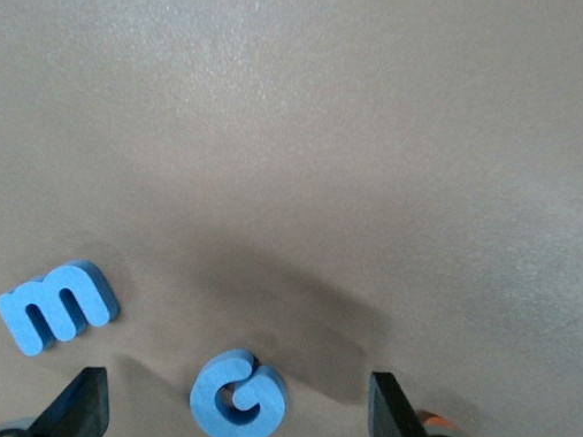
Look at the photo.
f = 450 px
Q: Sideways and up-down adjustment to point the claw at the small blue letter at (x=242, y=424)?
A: Right: 2 millimetres and down: 6 millimetres
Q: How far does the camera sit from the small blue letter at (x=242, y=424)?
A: ~152 millimetres
